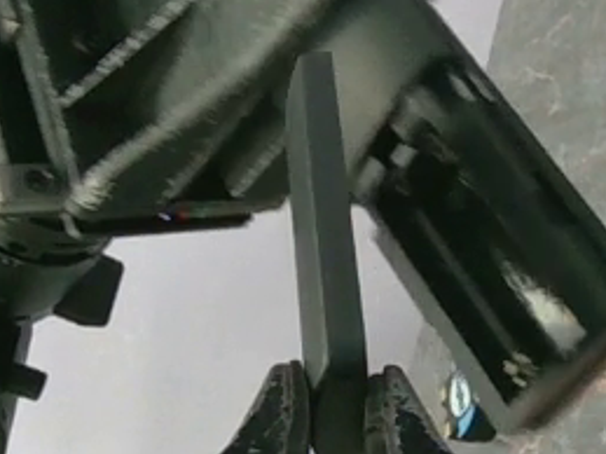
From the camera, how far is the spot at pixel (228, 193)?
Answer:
24.0 centimetres.
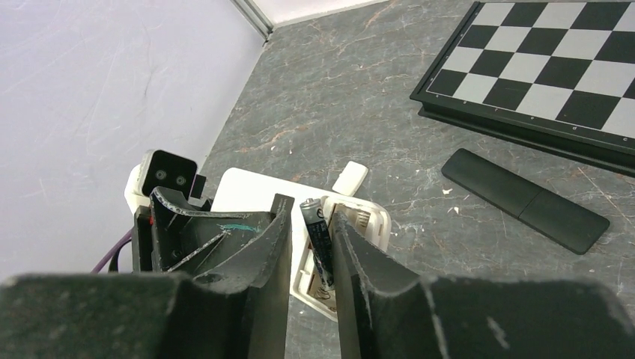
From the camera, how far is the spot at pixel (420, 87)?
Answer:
40.4 centimetres.
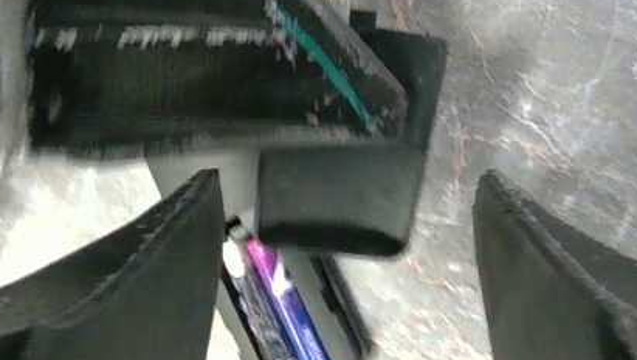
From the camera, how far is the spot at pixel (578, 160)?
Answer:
17.1 centimetres.
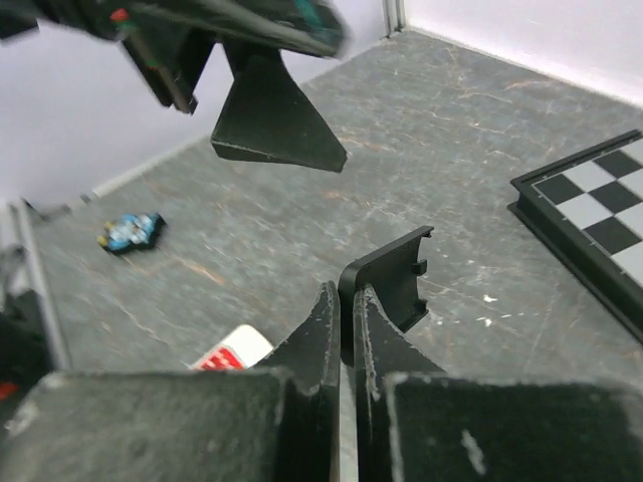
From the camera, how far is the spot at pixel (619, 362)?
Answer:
32.5 centimetres.
